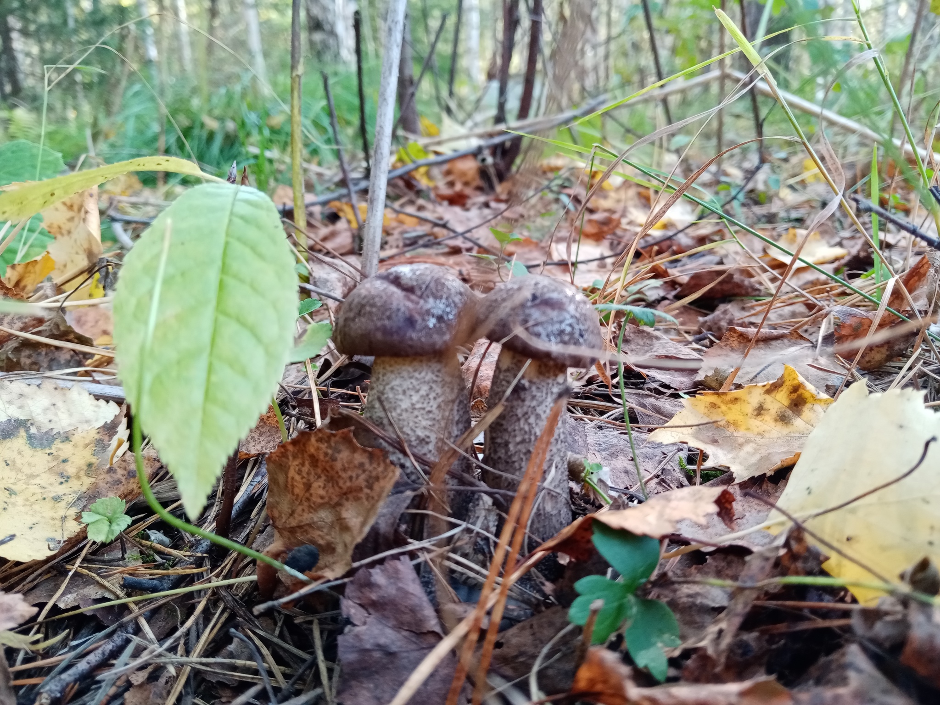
Estimate, in the real 3D scene, the distance from the mushroom located at (535, 392) to the serrated green leaf located at (207, 329).
Answer:
~9.4 centimeters.
ok so the speckled mushroom stem located at (524, 435) and the serrated green leaf located at (207, 329), which one is further away from the camera in this shot
Answer:
The speckled mushroom stem.
How far off is the mushroom cap located at (404, 313) from whoever took this picture?
Answer:
~18.6 centimeters.
